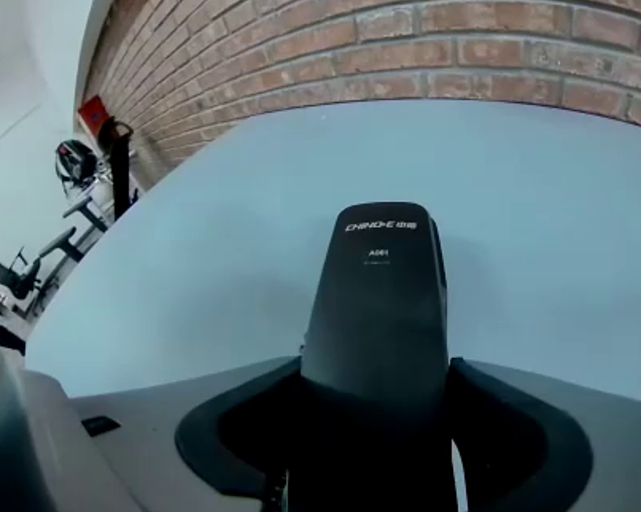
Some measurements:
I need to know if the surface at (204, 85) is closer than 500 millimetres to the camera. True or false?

False

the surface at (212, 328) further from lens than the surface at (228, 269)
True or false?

False

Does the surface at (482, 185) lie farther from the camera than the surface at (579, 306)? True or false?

True

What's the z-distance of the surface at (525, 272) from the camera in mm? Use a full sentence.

Looking through the camera, the surface at (525, 272) is about 123 millimetres away.

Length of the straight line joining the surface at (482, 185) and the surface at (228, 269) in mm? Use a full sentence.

The real-world distance between the surface at (482, 185) and the surface at (228, 269) is approximately 260 millimetres.

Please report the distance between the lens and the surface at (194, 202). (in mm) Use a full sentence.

From where the picture was taken, the surface at (194, 202) is about 374 millimetres away.

